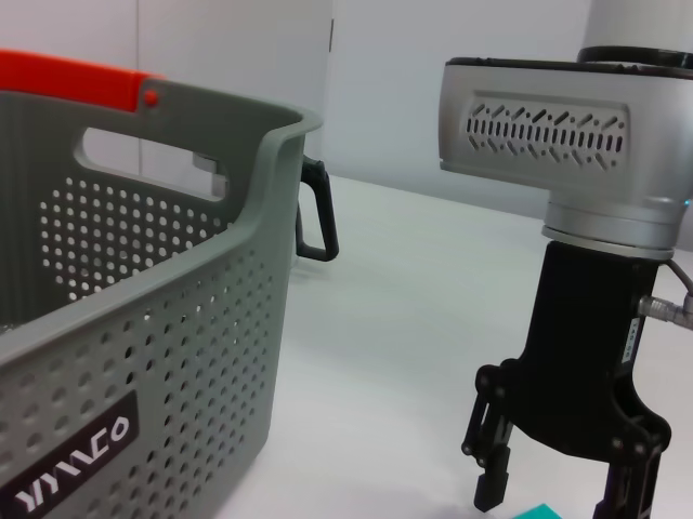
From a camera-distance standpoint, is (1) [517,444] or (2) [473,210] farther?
(2) [473,210]

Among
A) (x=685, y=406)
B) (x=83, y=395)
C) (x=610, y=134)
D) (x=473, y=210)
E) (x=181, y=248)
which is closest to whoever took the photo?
(x=83, y=395)

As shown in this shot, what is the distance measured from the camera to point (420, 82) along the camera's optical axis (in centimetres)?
90.6

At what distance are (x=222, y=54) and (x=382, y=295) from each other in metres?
0.311

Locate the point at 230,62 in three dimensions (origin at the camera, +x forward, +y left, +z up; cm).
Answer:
(71.1, 11.7, 21.7)

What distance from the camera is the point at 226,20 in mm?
686

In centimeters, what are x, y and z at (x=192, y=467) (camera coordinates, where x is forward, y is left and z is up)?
(29.0, 6.4, -8.9)

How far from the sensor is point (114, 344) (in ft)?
0.704

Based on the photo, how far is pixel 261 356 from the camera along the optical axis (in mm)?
332

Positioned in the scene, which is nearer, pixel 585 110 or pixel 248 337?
pixel 585 110

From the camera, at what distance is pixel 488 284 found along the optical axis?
25.55 inches

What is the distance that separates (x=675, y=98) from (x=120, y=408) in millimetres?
221

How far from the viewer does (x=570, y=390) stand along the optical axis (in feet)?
0.914

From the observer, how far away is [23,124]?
0.414 m

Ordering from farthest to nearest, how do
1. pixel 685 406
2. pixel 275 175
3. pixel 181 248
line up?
pixel 685 406 → pixel 181 248 → pixel 275 175

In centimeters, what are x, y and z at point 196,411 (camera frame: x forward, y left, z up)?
(28.1, 6.0, -6.3)

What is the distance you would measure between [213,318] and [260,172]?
0.211ft

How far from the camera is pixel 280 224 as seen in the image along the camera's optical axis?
0.313 m

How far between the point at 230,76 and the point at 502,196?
41.9cm

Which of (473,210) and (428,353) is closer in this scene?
(428,353)

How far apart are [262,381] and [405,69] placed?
66.4cm

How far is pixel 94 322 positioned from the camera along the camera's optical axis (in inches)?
7.78

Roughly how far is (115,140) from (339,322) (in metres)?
0.257
